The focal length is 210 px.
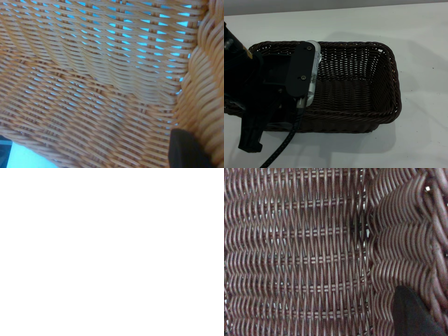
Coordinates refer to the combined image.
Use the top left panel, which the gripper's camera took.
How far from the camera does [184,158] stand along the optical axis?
90 millimetres

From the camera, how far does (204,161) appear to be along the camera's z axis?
88mm

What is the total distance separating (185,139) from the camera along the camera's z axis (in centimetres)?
10.4

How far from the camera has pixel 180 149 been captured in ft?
0.321

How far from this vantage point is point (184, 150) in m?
0.097

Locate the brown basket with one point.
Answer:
(88, 87)

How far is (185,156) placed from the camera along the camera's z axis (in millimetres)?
92
